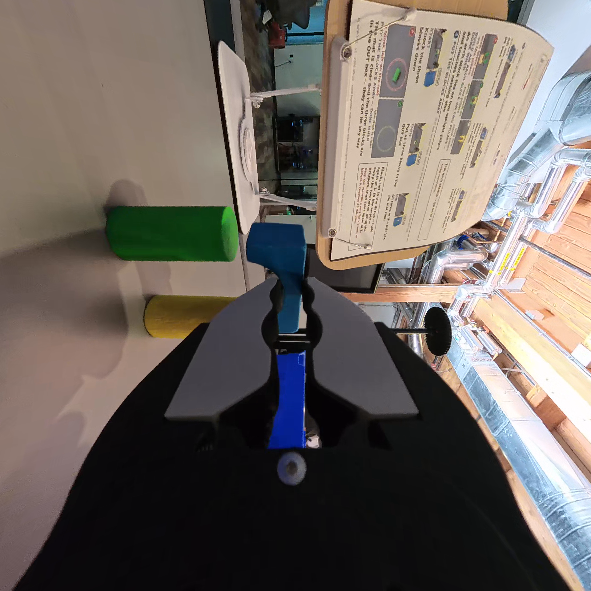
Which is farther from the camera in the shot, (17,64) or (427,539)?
(17,64)

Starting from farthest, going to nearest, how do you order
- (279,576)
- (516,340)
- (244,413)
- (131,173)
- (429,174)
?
(516,340) → (429,174) → (131,173) → (244,413) → (279,576)

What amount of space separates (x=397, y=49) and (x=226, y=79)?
0.200 meters

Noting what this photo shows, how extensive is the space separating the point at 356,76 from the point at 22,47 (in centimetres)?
29.5

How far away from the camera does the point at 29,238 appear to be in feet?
0.303

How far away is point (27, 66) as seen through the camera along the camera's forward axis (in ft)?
0.298

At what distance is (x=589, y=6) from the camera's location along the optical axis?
1755 mm

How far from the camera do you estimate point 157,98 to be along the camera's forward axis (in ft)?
0.556

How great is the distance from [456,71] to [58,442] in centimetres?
50.0

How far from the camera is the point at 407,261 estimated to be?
4.366m

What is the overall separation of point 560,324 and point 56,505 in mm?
3745

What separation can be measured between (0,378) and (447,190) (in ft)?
1.680

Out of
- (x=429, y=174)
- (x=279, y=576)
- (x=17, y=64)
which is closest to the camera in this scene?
(x=279, y=576)

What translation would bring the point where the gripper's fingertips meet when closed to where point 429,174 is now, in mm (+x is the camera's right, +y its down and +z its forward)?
(205, -177, 230)

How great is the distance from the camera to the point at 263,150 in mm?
4681

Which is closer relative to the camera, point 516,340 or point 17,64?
point 17,64

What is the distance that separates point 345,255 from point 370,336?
0.331m

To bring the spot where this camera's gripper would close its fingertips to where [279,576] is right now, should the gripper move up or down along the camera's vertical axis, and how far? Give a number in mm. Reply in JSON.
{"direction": "down", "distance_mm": 49}

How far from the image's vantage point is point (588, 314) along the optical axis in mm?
2341

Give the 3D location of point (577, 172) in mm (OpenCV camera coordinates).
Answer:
(2280, -993, 2001)

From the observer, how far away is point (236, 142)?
339mm

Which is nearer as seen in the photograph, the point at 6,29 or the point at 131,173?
the point at 6,29

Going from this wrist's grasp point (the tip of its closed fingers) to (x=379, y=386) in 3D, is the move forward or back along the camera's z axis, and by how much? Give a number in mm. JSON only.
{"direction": "back", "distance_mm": 74}

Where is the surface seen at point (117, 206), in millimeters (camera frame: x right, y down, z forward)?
(-97, -49, 135)

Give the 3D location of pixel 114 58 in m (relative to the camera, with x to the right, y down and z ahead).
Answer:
(-0.096, -0.126, 0.132)

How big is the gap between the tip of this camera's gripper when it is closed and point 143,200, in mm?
109

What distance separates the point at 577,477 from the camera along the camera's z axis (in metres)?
1.786
